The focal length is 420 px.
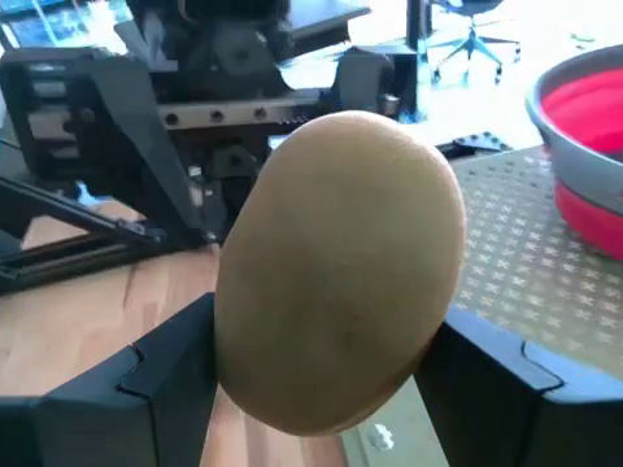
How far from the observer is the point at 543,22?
124.39 inches

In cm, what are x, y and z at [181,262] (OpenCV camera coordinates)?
(-17.2, 3.8, 54.1)

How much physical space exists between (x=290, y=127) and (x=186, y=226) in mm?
98

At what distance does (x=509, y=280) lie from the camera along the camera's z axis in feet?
0.853

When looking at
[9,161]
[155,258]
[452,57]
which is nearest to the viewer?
[155,258]

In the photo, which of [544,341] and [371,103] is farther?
[544,341]

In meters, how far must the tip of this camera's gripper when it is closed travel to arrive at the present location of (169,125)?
0.117

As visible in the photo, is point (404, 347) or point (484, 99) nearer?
point (404, 347)

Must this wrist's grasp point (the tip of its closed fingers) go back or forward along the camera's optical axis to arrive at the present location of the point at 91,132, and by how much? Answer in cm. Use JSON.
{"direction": "forward", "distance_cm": 4.5}

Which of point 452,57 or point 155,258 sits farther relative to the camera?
point 452,57

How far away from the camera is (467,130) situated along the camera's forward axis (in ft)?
2.252

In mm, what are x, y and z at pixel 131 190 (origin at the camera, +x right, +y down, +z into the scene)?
(-74, -18, 168)

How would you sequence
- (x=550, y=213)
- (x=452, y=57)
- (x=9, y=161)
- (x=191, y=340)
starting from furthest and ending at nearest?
1. (x=452, y=57)
2. (x=9, y=161)
3. (x=550, y=213)
4. (x=191, y=340)

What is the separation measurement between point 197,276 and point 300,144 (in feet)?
1.519

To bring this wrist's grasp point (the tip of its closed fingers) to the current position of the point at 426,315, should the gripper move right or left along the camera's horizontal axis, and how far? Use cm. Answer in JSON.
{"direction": "right", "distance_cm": 1.9}

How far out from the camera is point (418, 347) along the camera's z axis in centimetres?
8.2

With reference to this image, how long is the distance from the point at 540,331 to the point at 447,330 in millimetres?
177

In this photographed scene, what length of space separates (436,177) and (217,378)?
0.203 feet

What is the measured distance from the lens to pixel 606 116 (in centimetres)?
30.9

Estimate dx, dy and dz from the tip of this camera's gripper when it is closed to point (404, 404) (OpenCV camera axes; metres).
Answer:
(0.042, 0.064, 0.098)

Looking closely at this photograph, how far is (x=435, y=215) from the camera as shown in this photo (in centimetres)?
7.8

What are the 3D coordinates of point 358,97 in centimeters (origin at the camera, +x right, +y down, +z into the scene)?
(2.0, -5.8, 18.3)

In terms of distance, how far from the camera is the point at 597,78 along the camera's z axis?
30.4 centimetres

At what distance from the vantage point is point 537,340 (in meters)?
0.227

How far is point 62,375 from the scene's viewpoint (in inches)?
16.69

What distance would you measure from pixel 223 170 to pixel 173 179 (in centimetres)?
8.9

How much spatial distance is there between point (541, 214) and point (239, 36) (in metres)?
0.237
